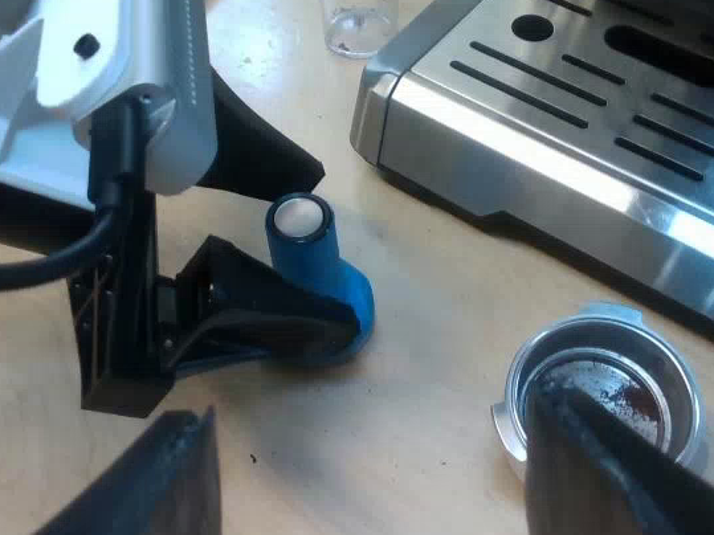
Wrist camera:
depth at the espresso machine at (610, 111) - 33.4 cm.
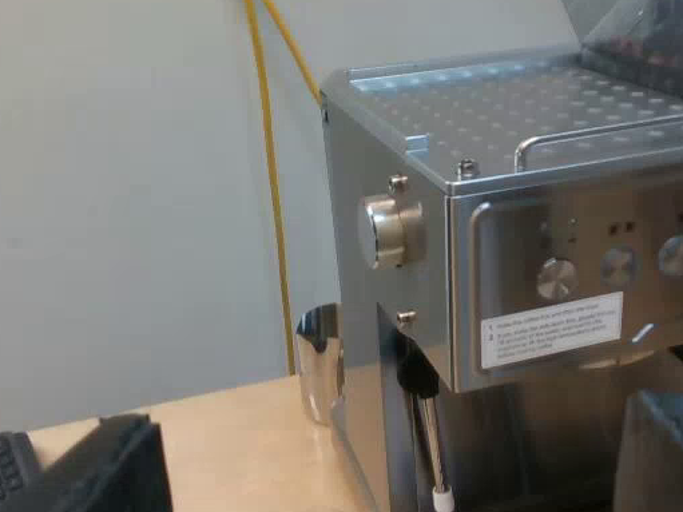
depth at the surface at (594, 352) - 37.1 cm.
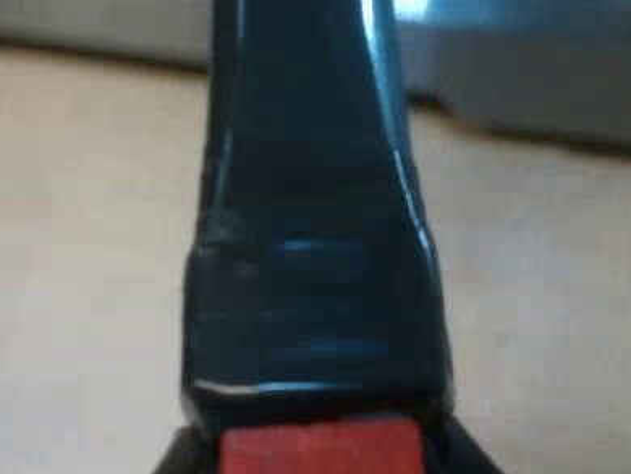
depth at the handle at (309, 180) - 10.0 cm.
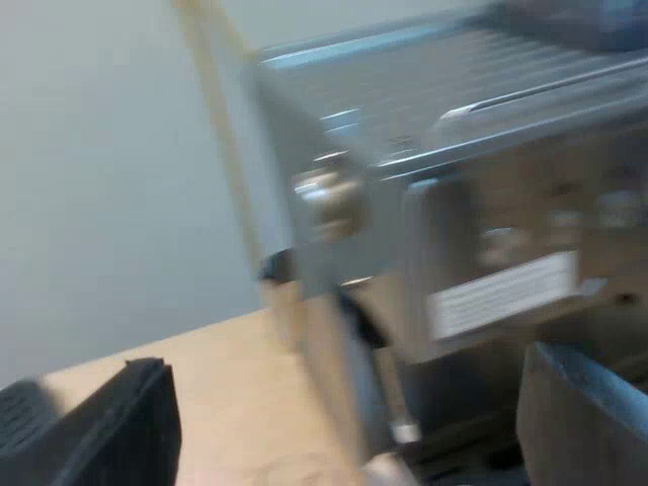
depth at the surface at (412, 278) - 26.2 cm.
